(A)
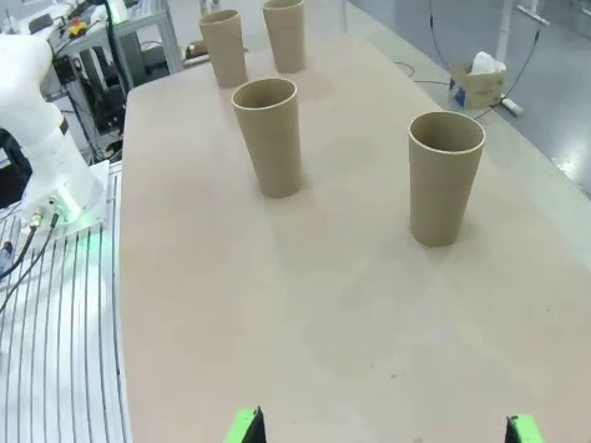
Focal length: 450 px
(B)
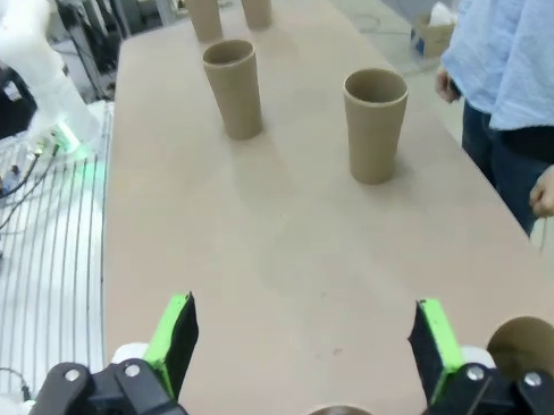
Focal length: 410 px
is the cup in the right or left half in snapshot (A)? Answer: right
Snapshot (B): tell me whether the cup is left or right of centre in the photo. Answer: right
